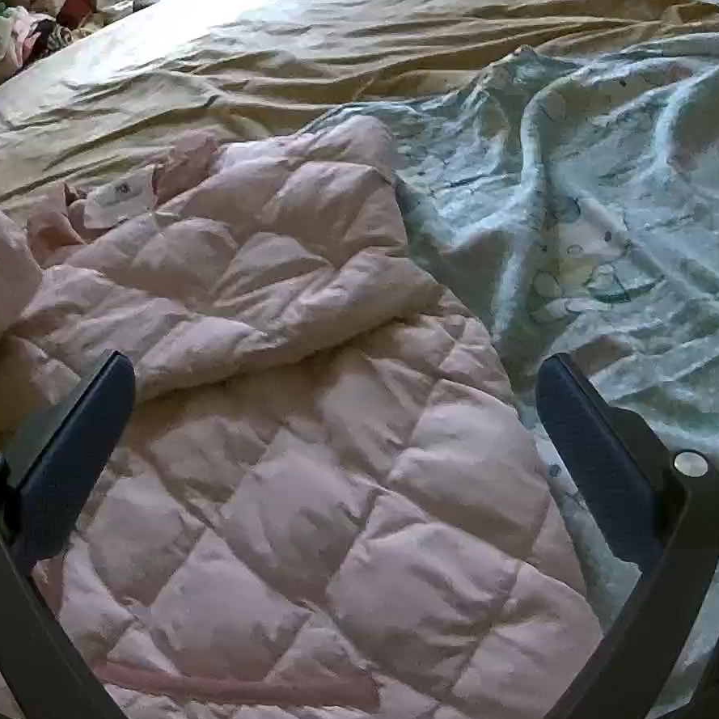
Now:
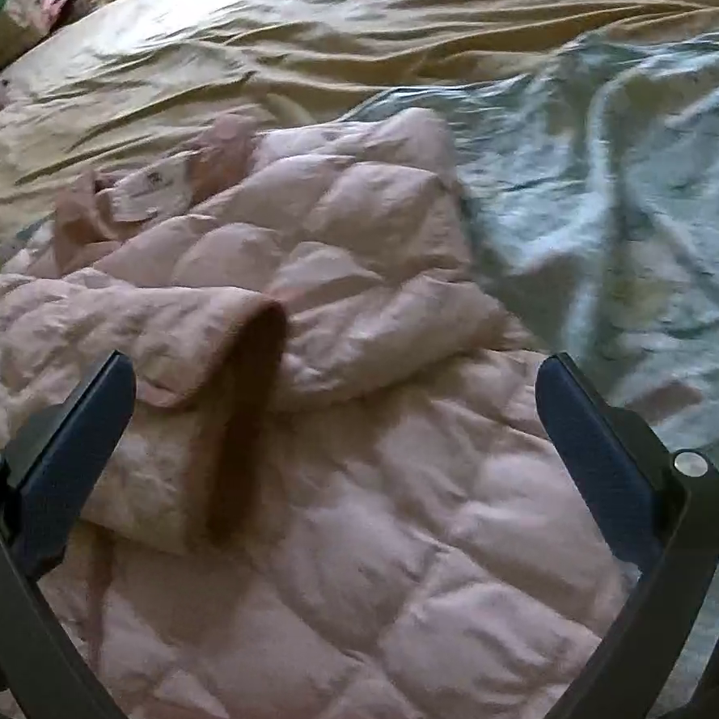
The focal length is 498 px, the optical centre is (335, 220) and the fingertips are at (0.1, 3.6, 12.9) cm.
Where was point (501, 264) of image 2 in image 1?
[436, 246]
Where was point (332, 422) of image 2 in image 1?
[276, 384]
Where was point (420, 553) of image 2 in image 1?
[362, 498]
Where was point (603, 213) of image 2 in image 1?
[530, 196]
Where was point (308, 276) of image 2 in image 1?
[261, 261]
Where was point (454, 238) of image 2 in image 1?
[391, 221]
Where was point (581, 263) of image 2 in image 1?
[509, 238]
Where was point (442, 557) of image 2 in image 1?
[382, 499]
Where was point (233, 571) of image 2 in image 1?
[184, 527]
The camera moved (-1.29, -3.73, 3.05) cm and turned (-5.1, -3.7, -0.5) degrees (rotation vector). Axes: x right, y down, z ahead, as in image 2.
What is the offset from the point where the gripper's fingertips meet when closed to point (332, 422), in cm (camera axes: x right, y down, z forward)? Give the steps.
In image 1: (276, 384)
Lens distortion: small
With the camera's turn undone = (276, 384) rotated by (5.1, 3.7, 0.5) degrees = (308, 335)
Parallax in y = 335 - 422 = -87 px
Pixels from centre = 335 - 220 = 115 px
Depth = (focal length * move down - pixels from centre * move ahead) / parallax = (498 * (-3.73) - 115 * 3.05) / (-87) = (-1857.54 - 350.75) / (-87) = -2208.29 / (-87) = 25.4 cm
Right of the camera: about -0.2 cm
Down from the camera: about 11.0 cm
Offset = (right, down, depth) - fingertips = (-0.2, 11.0, 25.4) - (0.1, 3.6, 12.9) = (-0.3, 7.4, 12.5) cm
Between the fingers? no
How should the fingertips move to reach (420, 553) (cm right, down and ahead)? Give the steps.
In image 1: (362, 498)
Lens distortion: too large to triangulate
Depth: about 17.9 cm
Right of the camera: about 3.7 cm
Down from the camera: about 14.5 cm
Offset = (right, down, depth) - fingertips = (3.7, 14.5, 17.9) - (0.1, 3.6, 12.9) = (3.6, 10.9, 5.0) cm
Between the fingers? no
